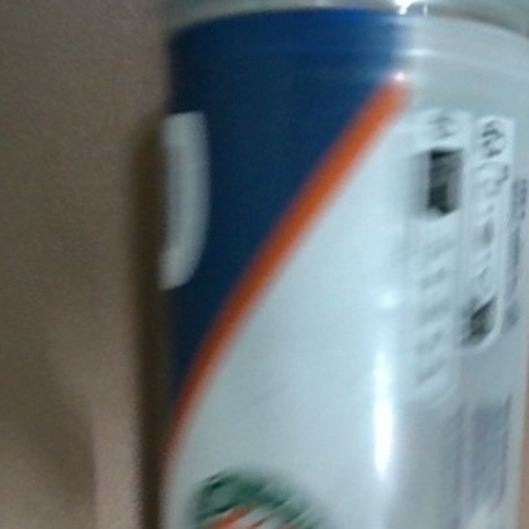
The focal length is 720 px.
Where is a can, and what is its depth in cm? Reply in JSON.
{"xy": [359, 97], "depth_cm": 11.5}
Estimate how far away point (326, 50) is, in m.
0.11
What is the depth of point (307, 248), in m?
0.12
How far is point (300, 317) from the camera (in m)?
0.12
